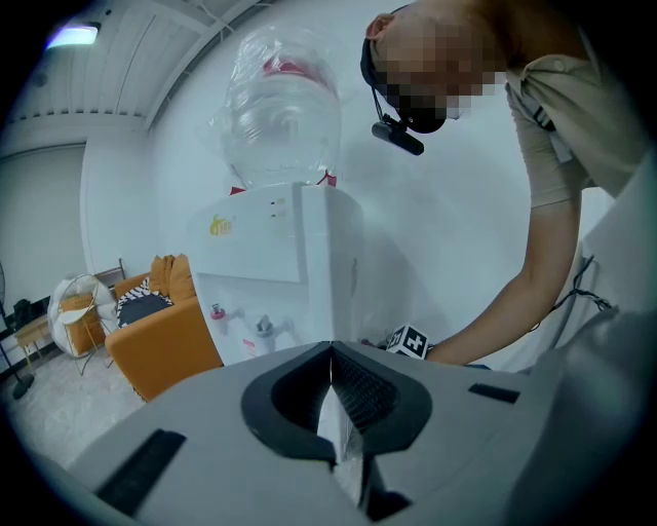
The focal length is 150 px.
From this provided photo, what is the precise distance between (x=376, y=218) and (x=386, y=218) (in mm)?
30

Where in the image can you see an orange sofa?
(165,317)

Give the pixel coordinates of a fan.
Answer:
(2,298)

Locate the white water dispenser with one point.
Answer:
[299,248]

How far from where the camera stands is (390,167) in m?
0.394

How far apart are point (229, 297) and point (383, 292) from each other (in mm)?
431

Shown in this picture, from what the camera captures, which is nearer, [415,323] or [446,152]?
[446,152]

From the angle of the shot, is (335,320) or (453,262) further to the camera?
(453,262)

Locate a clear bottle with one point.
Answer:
(282, 118)

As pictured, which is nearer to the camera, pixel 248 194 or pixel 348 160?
pixel 248 194

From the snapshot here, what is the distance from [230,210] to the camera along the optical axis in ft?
0.580

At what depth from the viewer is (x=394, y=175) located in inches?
15.56

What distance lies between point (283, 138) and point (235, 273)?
0.743 feet

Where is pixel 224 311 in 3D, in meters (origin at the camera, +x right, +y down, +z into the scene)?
(-0.187, 0.085, 0.241)

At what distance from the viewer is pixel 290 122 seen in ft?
0.630

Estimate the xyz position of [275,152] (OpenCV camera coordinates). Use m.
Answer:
(-0.089, -0.189, 0.221)

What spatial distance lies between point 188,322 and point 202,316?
2.92 inches

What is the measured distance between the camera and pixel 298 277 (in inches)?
6.53

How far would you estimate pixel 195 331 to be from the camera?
0.580 meters

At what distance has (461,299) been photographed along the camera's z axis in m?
0.404

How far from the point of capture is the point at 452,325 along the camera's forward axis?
430 millimetres
